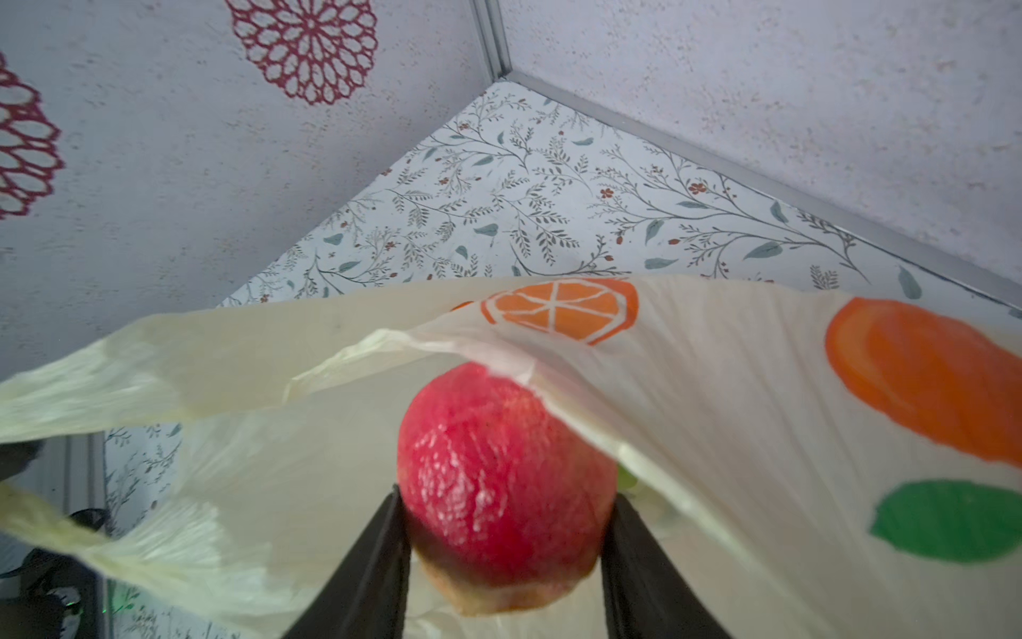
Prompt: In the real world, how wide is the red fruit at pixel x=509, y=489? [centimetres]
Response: about 5 centimetres

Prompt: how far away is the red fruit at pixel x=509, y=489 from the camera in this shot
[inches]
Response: about 3 inches

